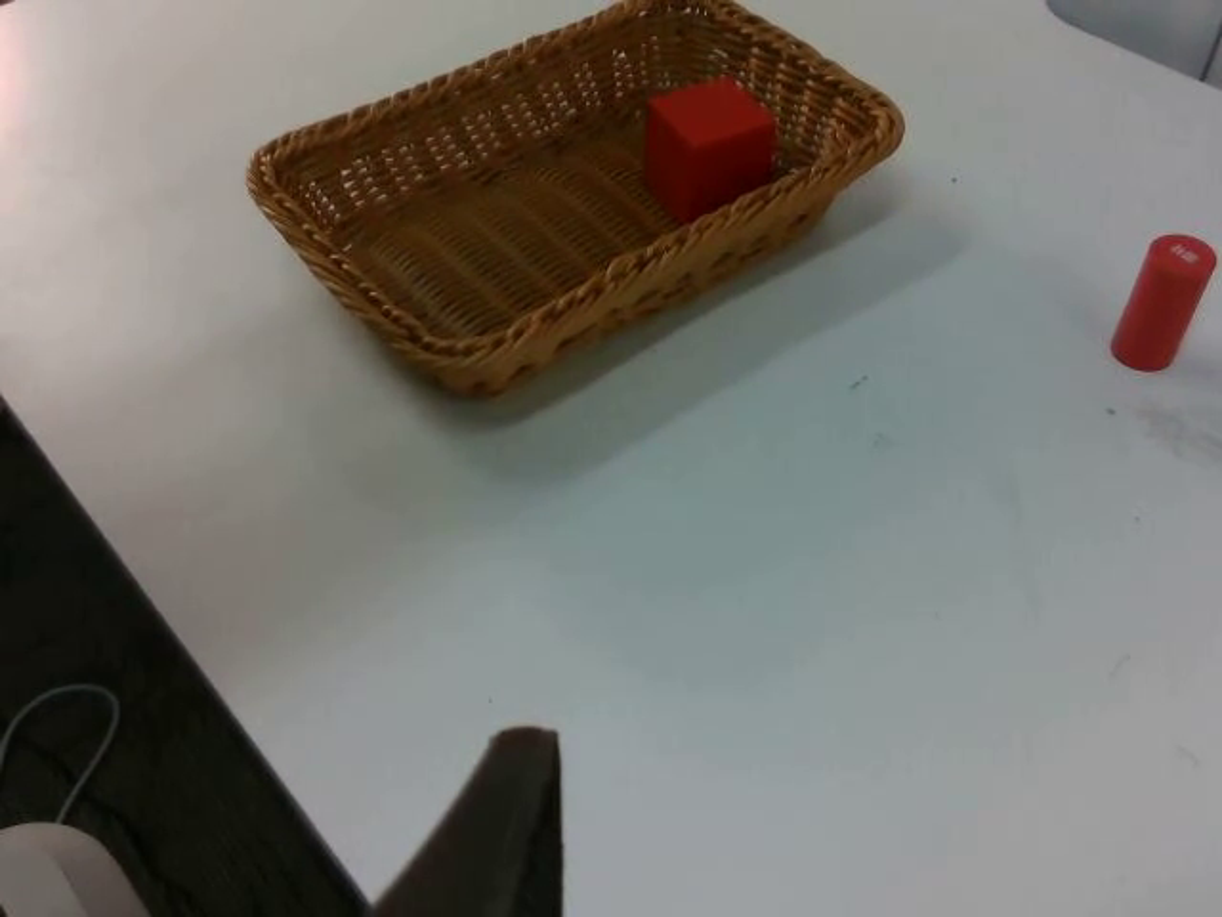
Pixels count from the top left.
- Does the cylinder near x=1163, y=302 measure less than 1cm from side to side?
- Nope.
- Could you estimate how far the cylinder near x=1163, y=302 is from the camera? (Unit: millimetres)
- Close to 524mm.
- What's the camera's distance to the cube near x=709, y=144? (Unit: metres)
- Close to 0.569m.
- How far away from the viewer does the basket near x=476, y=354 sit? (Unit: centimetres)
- Roughly 48.9cm from the viewpoint.
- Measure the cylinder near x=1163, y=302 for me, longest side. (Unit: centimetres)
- Somewhere around 6.6cm.
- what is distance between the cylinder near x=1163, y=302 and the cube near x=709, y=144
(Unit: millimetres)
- Roughly 221mm.
